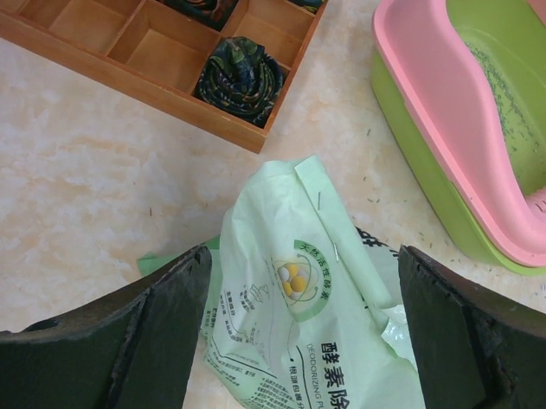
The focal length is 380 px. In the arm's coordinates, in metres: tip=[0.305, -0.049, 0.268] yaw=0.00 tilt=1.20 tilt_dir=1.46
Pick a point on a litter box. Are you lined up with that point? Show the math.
Litter box: pixel (543, 190)
Going straight down, the gripper lands at: (255, 288)
Offset right in the picture ≈ 0.331 m
Offset up in the picture ≈ 0.123 m
Picture right, in the arm's axes = (cos(yaw), sin(yaw)) = (cos(0.00), sin(0.00)) = (1.000, 0.000)
Picture up, in the arm's axes = (-sin(yaw), cos(yaw)) = (0.000, 1.000)
Move = offset right × picture right + offset up × picture up = 0.331 × (1.000, 0.000) + 0.123 × (0.000, 1.000) = (0.331, 0.123) m
Goal = tip + move = (0.305, -0.049) + (0.331, 0.123) = (0.636, 0.074) m
Distance to move = √(0.331² + 0.123²) = 0.353 m
Lined up (within 0.02 m)? 0.353 ≥ 0.02, so no
